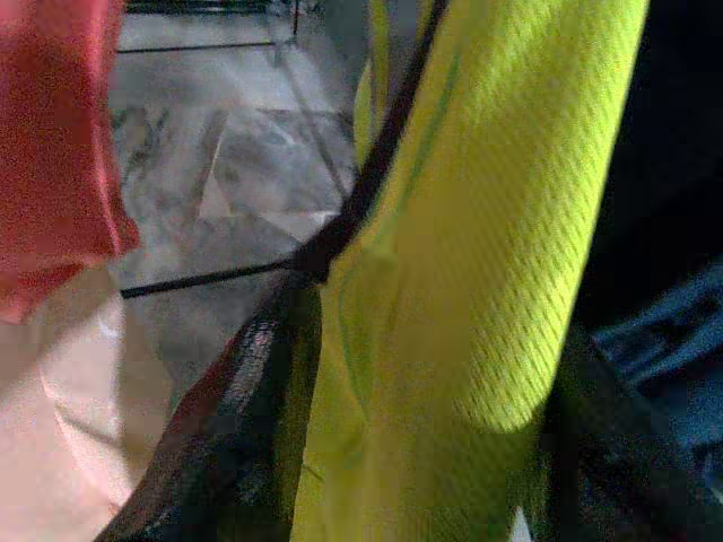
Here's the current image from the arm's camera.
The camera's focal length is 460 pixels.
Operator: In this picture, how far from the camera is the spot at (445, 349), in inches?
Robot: ~2.5 inches
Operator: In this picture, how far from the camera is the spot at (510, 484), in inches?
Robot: ~2.5 inches
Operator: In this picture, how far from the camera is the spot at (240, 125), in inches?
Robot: ~40.2 inches
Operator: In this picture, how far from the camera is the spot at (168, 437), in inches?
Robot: ~2.4 inches
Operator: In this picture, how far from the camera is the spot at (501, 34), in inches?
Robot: ~2.4 inches
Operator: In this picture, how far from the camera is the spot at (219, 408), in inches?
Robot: ~2.4 inches
